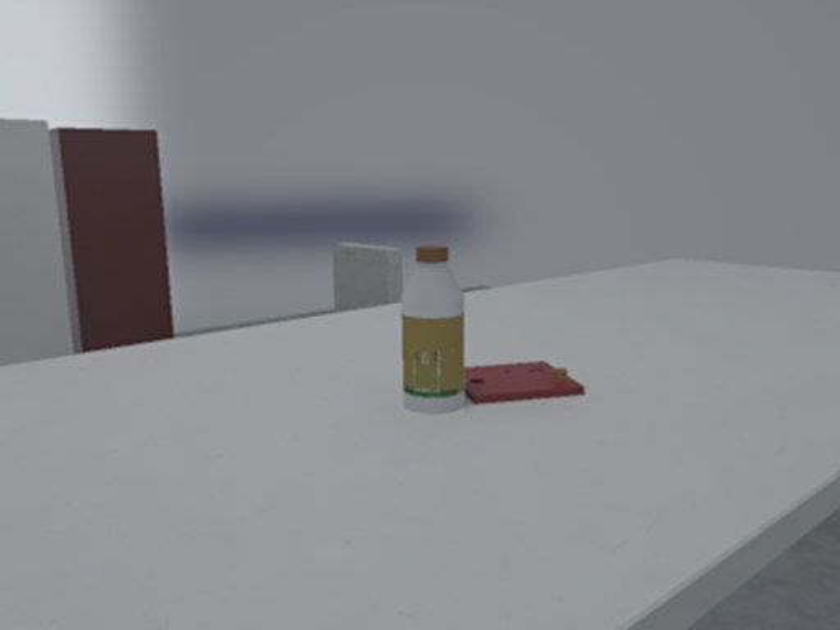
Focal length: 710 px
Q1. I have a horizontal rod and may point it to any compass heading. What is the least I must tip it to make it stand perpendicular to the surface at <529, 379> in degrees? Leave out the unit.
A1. 90

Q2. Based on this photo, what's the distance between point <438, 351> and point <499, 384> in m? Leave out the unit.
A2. 0.096

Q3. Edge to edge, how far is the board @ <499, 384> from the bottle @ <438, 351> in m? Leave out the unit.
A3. 0.007

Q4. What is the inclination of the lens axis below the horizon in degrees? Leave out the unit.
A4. 11

